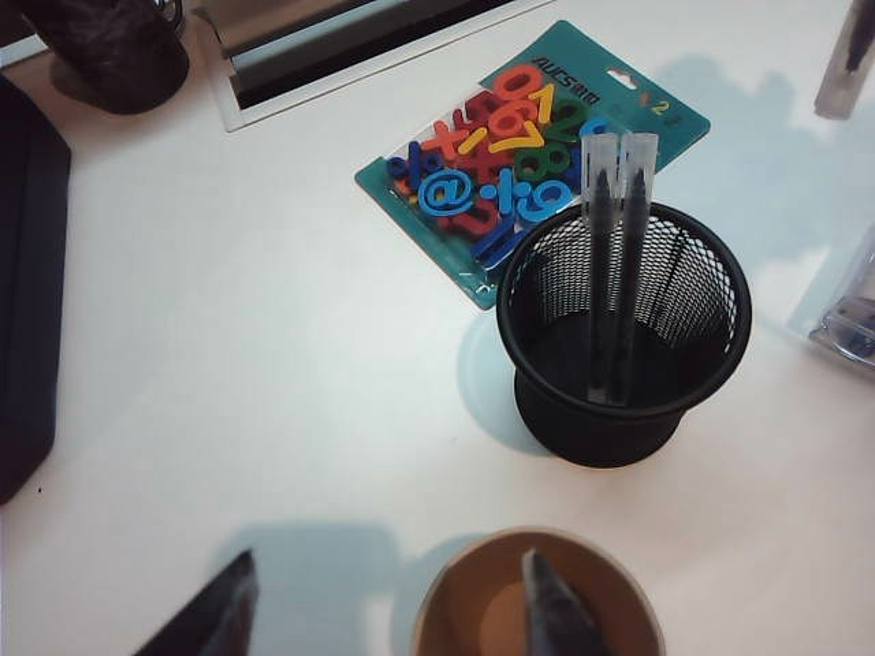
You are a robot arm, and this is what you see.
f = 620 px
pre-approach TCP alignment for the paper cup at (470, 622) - right 1 inch; down 6 inches
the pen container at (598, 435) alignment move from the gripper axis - right 3 inches; down 4 inches
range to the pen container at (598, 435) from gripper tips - 8 inches
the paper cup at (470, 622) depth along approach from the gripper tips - 4 inches
